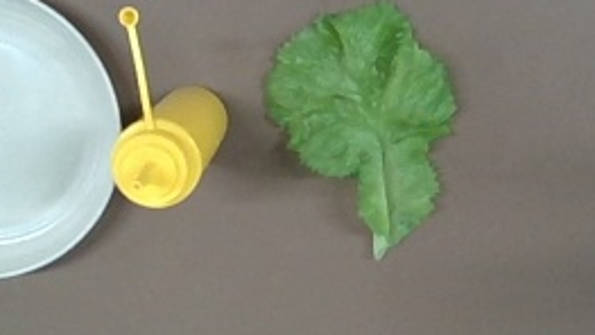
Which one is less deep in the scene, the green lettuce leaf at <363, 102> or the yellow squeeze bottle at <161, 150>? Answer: the yellow squeeze bottle
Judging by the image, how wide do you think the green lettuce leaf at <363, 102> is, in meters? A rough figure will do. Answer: ~0.11 m
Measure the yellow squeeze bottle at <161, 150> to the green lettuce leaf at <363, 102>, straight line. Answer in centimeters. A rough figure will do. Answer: ~17 cm
